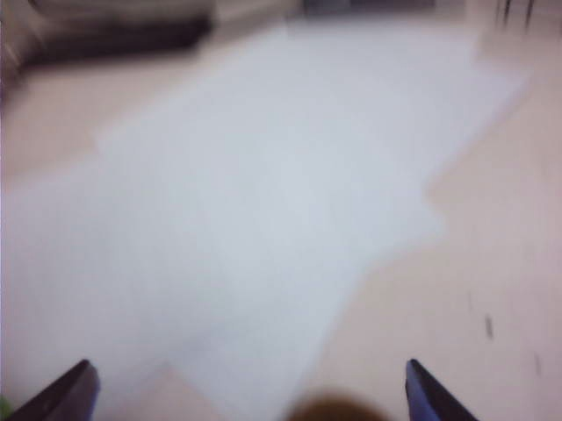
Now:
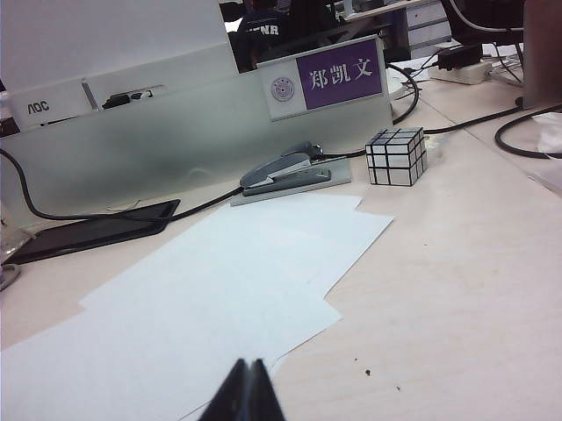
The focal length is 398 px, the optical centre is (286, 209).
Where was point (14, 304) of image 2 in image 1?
[16, 126]
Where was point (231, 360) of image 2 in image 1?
[288, 257]
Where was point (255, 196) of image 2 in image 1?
[321, 17]
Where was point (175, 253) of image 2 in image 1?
[212, 88]
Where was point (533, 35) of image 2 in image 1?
out of view
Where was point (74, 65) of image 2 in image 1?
out of view
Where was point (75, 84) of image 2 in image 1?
out of view
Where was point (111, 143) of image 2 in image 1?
out of view
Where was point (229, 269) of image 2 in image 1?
[285, 123]
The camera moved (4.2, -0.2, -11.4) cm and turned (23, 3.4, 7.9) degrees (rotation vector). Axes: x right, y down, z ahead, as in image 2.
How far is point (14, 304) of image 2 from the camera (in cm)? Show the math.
Same point in image 1: (16, 126)
Lens distortion: small
Corrected for the turn = (16, 126) rotated by (-23, -3.4, -7.9) degrees = (-23, 330)
Disparity in x = -23 - 14 = -37 px
Pixels from centre = -23 - 286 = -309 px
Depth = (focal length * move right - pixels from centre * move ahead) / disparity = (398 * 4.2 - (-309) * (-11.4)) / (-37) = (1671.6 - 3522.6) / (-37) = -1851 / (-37) = 50.0 cm
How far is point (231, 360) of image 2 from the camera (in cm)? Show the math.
Same point in image 1: (288, 257)
Lens distortion: small
Corrected for the turn = (288, 257) rotated by (-23, -3.4, -7.9) degrees = (282, 438)
Disparity in y = 438 - 360 = 78 px
Pixels from centre = 438 - 209 = 229 px
Depth = (focal length * move down - pixels from centre * move ahead) / disparity = (398 * (-0.2) - 229 * (-11.4)) / 78 = (-79.6 - (-2610.6)) / 78 = 2531 / 78 = 32.4 cm
